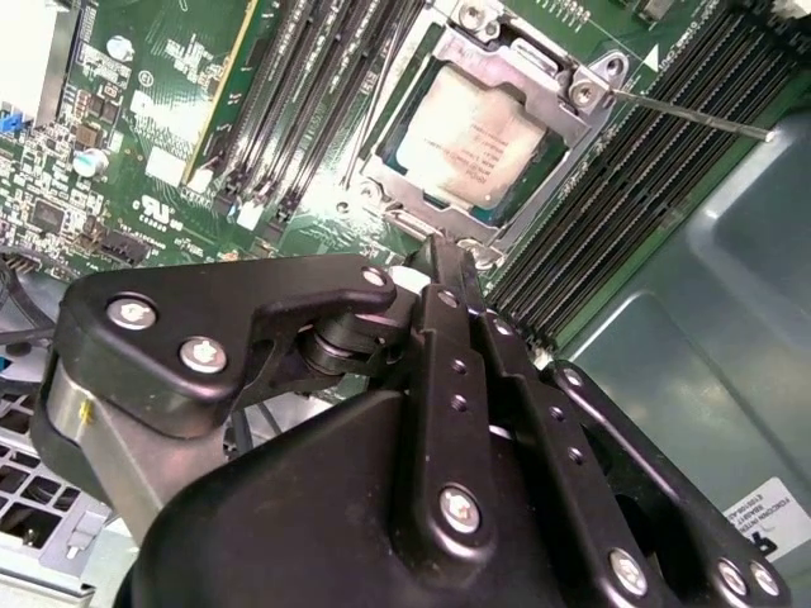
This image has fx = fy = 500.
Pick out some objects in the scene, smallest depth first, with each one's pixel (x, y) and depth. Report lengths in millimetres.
- black memory slot: [740, 60]; 168 mm
- black memory slot: [332, 58]; 171 mm
- metal CPU socket bracket: [573, 100]; 174 mm
- black memory slot: [262, 93]; 176 mm
- cylindrical capacitor: [91, 162]; 186 mm
- green motherboard: [181, 131]; 188 mm

